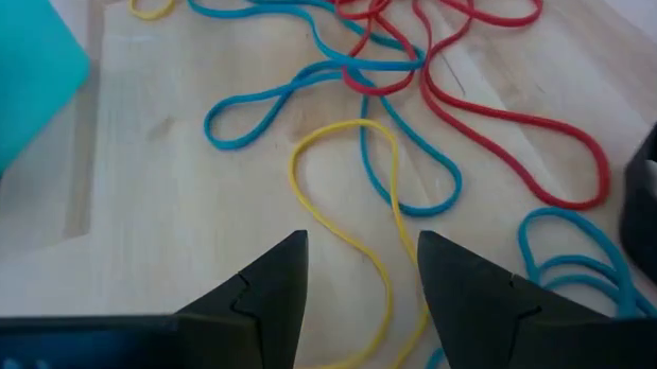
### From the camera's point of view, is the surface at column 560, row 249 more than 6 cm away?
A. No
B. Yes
B.

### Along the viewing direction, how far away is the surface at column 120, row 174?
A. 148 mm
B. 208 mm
A.

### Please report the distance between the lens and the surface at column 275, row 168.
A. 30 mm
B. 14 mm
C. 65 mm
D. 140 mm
D.

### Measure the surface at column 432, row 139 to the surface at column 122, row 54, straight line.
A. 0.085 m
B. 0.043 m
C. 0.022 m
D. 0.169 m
D.

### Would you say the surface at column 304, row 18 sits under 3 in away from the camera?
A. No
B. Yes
A.

